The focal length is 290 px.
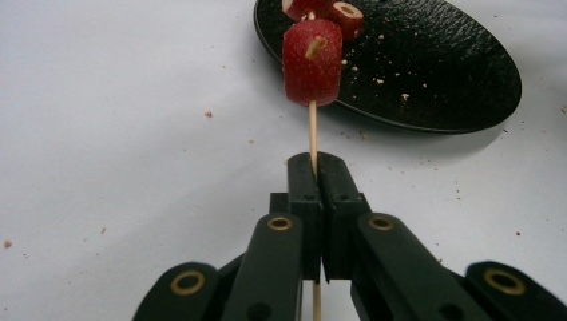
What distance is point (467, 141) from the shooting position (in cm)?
19.9

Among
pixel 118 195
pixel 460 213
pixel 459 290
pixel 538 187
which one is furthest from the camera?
pixel 538 187

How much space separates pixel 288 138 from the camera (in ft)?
0.572

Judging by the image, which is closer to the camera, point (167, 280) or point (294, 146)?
point (167, 280)

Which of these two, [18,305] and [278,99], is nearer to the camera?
[18,305]

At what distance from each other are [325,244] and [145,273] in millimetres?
83

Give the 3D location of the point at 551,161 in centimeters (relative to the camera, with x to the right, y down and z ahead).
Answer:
(18.7, 0.0, 20.1)

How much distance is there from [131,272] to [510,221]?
0.198 m

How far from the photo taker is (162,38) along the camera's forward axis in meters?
0.212

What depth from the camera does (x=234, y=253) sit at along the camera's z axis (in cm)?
13.0

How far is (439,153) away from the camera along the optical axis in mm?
188

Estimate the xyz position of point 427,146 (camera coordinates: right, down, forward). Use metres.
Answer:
(0.094, -0.009, 0.190)

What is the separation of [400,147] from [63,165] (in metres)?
0.188

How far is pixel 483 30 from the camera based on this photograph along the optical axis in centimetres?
25.4

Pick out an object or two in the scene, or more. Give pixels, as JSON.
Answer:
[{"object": "thin wooden skewer", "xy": [312, 133]}]

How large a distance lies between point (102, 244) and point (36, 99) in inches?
3.98

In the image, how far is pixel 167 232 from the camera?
13.1 cm

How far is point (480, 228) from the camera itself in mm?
159
